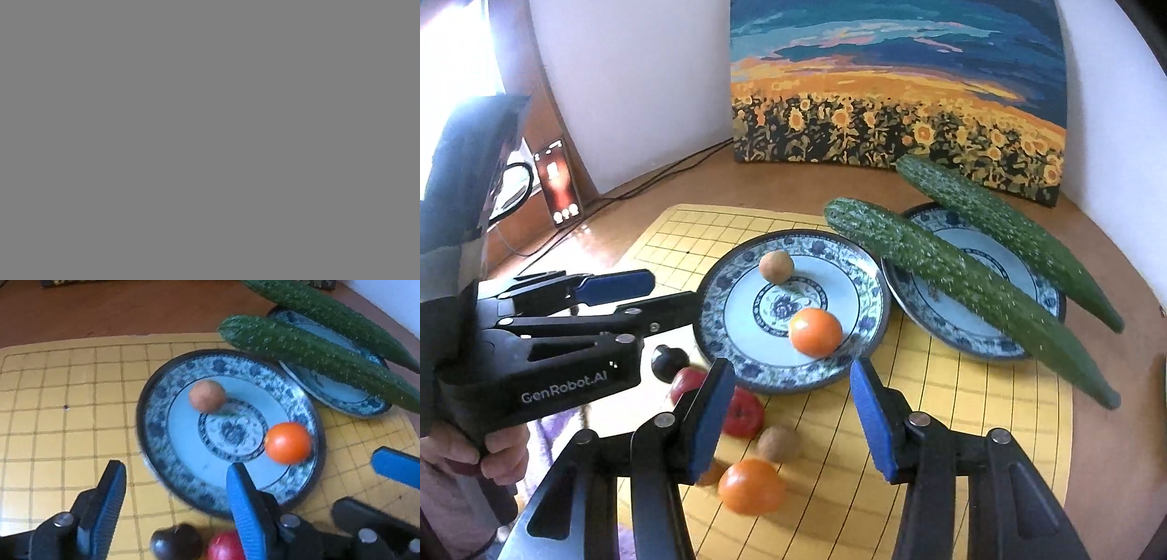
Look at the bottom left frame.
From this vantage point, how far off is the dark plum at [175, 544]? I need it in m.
0.128 meters
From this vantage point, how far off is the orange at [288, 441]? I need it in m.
0.169 meters
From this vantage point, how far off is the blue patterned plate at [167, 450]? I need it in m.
0.181 meters
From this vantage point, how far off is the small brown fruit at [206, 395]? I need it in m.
0.194 meters
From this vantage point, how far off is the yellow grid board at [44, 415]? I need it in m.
0.193 meters
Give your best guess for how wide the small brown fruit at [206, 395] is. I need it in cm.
2.6 centimeters
